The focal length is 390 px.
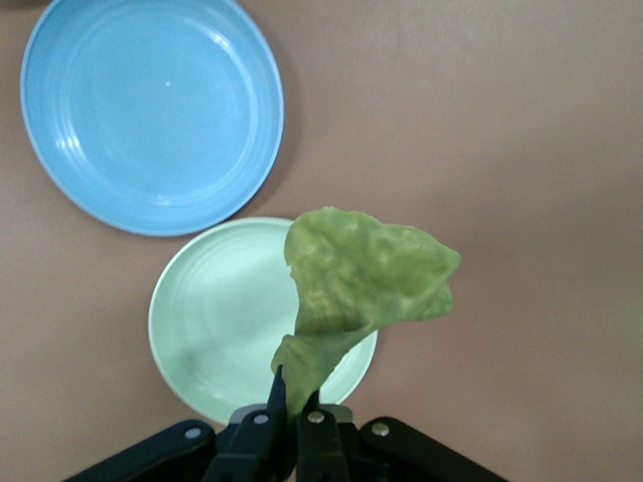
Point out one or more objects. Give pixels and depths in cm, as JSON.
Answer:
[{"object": "lettuce", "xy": [367, 280], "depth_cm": 14.7}]

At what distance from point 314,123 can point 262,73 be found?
58 millimetres

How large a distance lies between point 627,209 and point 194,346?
0.418 meters

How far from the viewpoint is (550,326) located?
0.374m

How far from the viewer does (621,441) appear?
1.317 feet

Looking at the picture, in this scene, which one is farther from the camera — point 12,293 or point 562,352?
point 562,352

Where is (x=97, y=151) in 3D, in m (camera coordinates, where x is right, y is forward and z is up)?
(-0.189, 0.322, 0.077)

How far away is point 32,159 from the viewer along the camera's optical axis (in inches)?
12.83

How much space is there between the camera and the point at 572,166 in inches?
13.57

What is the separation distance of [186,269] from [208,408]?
0.425ft

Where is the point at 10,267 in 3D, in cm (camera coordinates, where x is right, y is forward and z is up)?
(-27.9, 34.3, -2.2)

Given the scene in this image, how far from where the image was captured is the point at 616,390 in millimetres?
389

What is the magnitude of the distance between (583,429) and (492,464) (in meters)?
0.099

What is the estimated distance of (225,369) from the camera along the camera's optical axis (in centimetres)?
36.4

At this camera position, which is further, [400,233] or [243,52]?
[243,52]

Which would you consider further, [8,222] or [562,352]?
[562,352]

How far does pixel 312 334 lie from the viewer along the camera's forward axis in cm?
15.0

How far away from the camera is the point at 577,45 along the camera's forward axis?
12.79 inches
